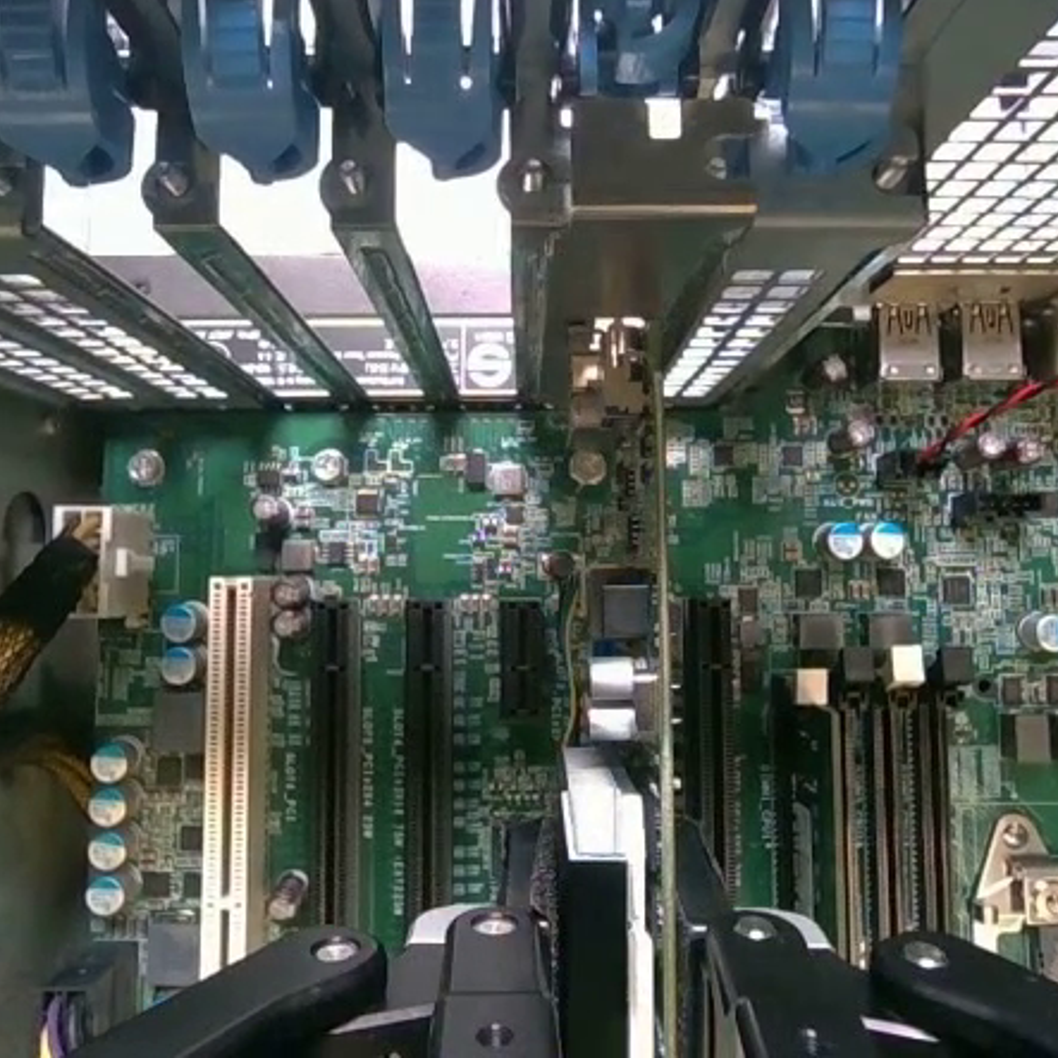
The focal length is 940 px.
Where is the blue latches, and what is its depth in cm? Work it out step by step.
Location: (242, 53)
Opposite edges: (184, 79), (307, 59)
Apparent size = √((307 - 184)² + (79 - 59)²) = 125 px
True size ≈ 1.2 cm
Depth = focal length · true size / apparent size = 940 · 1.2 / 125 = 9.0 cm
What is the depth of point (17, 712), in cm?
18.6
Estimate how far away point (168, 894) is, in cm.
20.3
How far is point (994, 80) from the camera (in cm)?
10.9
